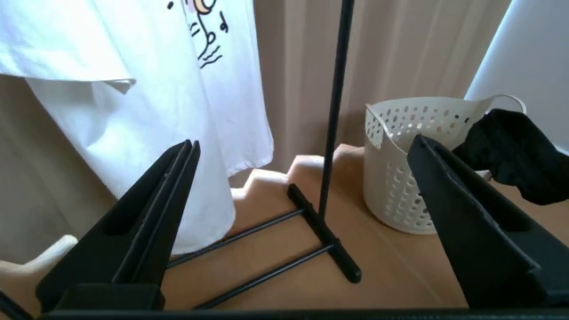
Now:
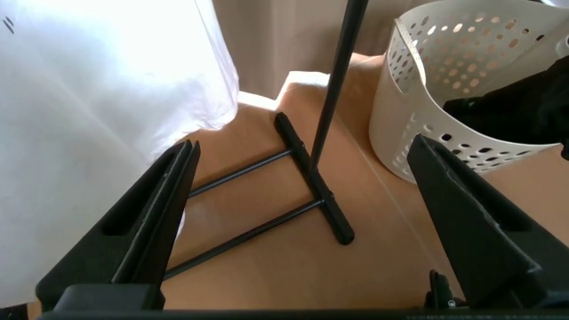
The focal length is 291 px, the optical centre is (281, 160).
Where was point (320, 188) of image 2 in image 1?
[328, 234]
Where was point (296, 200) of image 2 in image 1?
[308, 248]
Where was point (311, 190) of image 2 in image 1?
[320, 239]
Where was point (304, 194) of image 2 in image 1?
[315, 243]
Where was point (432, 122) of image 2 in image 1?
[402, 164]
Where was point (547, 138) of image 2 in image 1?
[481, 170]
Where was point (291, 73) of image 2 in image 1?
[297, 156]
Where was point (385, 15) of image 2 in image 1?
[362, 114]
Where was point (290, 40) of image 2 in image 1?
[297, 130]
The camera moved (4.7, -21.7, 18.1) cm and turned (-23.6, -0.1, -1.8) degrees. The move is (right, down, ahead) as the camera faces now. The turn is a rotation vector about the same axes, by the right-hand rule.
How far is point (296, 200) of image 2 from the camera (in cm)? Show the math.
Same point in image 1: (308, 248)
Lens distortion: small
Without the rotation = (308, 248) rotated by (23.6, 0.1, 1.8) degrees = (307, 126)
Disparity in y = 126 - 200 = -74 px
Pixels from centre = 126 - 160 = -34 px
Depth = (focal length * move down - pixels from centre * move ahead) / disparity = (291 * (-21.7) - (-34) * 18.1) / (-74) = (-6314.7 - (-615.4)) / (-74) = -5699.3 / (-74) = 77.0 cm
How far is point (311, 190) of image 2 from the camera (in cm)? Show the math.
Same point in image 1: (320, 239)
Lens distortion: small
Without the rotation = (320, 239) rotated by (23.6, 0.1, 1.8) degrees = (319, 118)
Disparity in y = 118 - 190 = -72 px
Pixels from centre = 118 - 160 = -42 px
Depth = (focal length * move down - pixels from centre * move ahead) / disparity = (291 * (-21.7) - (-42) * 18.1) / (-72) = (-6314.7 - (-760.2)) / (-72) = -5554.5 / (-72) = 77.1 cm
